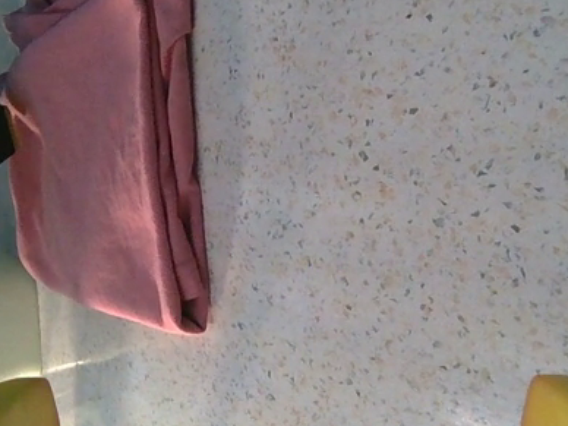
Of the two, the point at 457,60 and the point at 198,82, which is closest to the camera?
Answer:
the point at 457,60
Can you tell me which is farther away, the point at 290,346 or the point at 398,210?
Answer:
the point at 290,346
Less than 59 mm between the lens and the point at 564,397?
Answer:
no
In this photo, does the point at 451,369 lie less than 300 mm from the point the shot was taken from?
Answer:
yes
